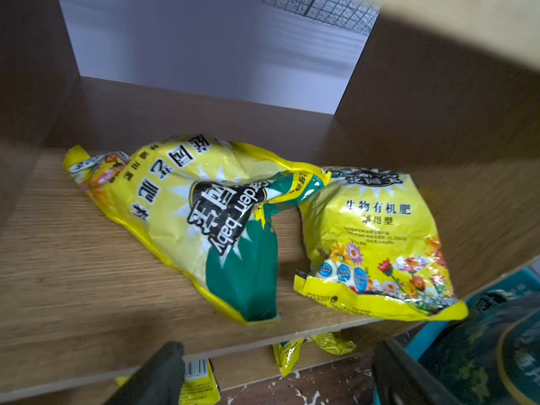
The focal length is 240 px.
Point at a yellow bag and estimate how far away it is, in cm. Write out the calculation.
Pixel: (371, 241)
Endpoints: (304, 242), (441, 246)
Apparent span = sqrt((441 - 304)^2 + (246 - 242)^2) = 137 px
Physical span: about 9.2 cm
Depth = focal length * physical span / apparent span = 240 * 9.2 / 137 = 16.1 cm
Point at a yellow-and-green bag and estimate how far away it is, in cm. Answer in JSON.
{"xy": [210, 211], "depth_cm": 12.7}
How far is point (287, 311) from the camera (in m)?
0.149
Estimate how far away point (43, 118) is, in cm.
18.1
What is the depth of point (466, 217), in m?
0.198
